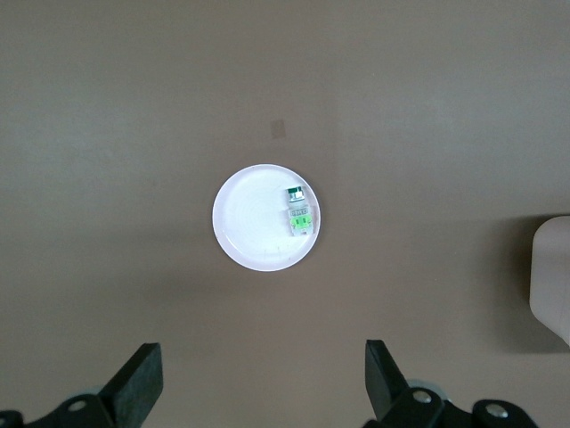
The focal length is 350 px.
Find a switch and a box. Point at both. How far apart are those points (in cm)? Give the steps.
Switch: at (300, 214), depth ~ 57.6 cm
Box: at (551, 277), depth ~ 53.6 cm
Offset in the image plane ~ 40.5 cm
Depth offset = 57.6 - 53.6 = 4.0 cm
Straight-line distance = sqrt(offset in the image plane**2 + depth offset**2) = sqrt(40.5**2 + 4.0**2) = 40.7 cm
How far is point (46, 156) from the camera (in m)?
0.600
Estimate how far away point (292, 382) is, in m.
0.646
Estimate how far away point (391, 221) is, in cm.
60.2
